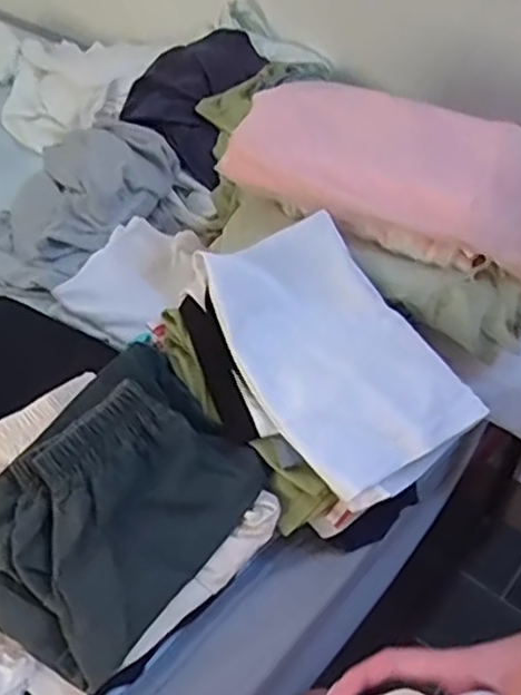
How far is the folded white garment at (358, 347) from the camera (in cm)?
59.8
